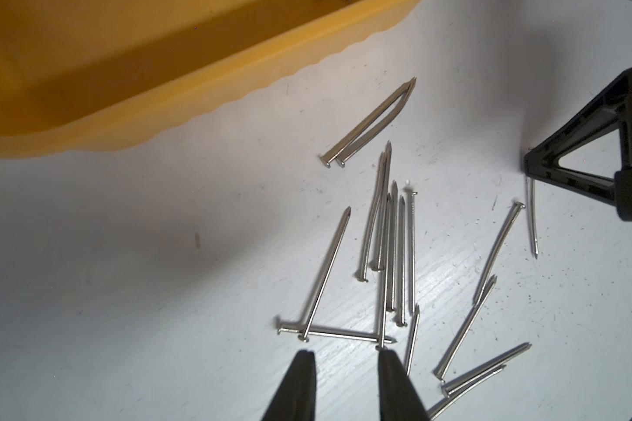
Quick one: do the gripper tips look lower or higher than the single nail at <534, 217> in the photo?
lower
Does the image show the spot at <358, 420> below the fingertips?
yes
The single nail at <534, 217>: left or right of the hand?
right
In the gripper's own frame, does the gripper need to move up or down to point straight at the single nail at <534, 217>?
down
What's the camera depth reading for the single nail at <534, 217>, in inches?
~8.4 inches
